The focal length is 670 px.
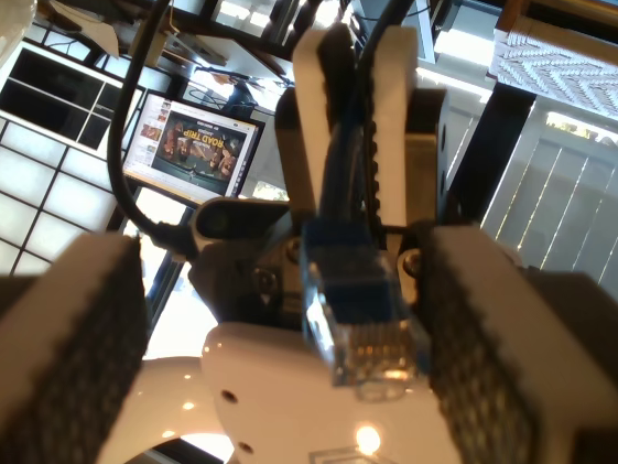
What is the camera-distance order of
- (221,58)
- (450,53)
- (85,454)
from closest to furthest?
(85,454), (221,58), (450,53)

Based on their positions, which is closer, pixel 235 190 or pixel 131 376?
pixel 131 376

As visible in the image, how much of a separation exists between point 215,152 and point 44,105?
75.9cm

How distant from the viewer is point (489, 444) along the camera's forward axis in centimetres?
7.6

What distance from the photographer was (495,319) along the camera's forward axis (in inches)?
3.18

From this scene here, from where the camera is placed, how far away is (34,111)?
8.121ft

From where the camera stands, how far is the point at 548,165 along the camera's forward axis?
10.100 ft

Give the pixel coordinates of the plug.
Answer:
(366, 332)

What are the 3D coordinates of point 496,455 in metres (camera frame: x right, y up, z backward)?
(0.020, -0.024, -0.074)

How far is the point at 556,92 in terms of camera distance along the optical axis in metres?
2.106

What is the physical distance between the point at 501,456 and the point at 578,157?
127.15 inches

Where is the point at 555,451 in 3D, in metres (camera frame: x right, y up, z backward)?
(0.023, -0.021, -0.065)

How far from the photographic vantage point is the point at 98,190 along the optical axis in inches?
100.17

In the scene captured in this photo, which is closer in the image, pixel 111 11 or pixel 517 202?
pixel 111 11

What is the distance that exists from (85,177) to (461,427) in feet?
8.626

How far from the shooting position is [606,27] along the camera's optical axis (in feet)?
6.397

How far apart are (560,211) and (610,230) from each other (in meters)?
0.229

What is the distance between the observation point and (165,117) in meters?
2.231
